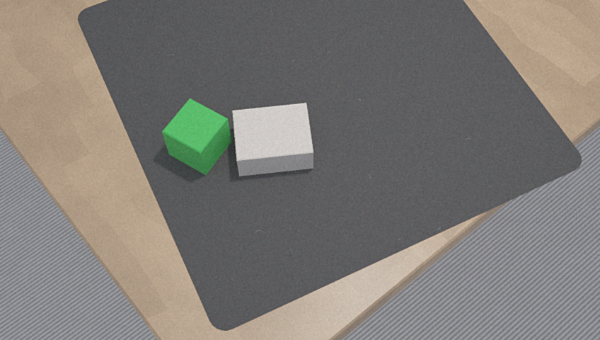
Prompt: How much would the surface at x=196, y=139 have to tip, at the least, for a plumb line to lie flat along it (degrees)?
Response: 90 deg.

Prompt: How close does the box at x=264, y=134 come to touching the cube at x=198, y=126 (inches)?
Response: 0.2 inches.

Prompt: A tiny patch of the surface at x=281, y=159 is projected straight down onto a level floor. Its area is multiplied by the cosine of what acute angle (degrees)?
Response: 89 deg.

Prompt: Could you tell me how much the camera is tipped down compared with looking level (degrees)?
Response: 61 deg.

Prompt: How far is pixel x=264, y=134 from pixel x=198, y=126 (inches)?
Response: 2.6 inches.

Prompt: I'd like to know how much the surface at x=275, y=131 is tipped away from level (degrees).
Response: 0 deg.

